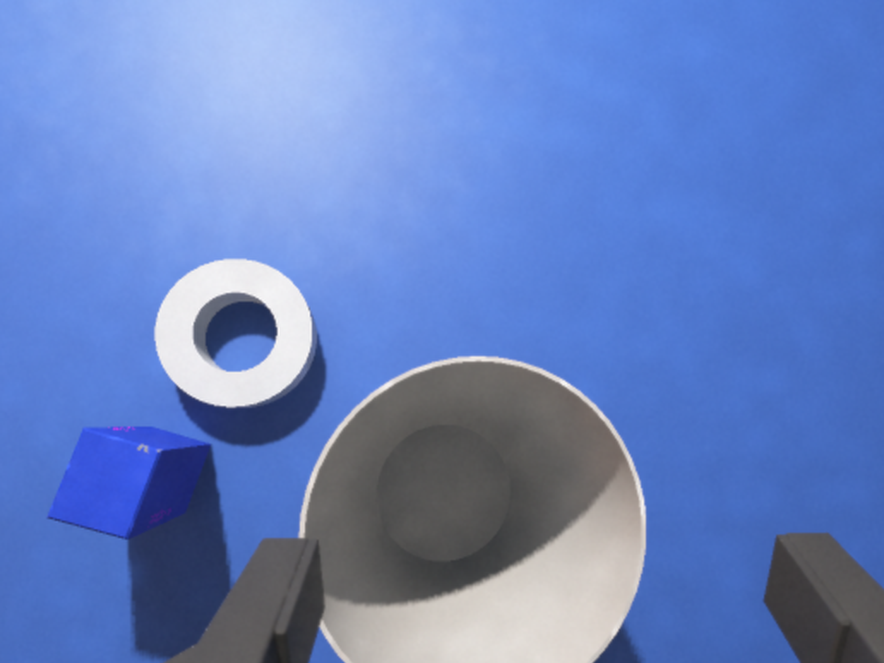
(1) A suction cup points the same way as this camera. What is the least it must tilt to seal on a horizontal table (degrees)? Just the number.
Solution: 10
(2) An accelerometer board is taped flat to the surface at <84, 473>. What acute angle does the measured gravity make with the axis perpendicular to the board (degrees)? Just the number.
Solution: 0
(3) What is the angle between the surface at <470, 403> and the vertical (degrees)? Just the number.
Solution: 14
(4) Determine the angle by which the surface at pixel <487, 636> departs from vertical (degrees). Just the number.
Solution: 9
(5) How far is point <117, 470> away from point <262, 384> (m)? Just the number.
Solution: 0.06
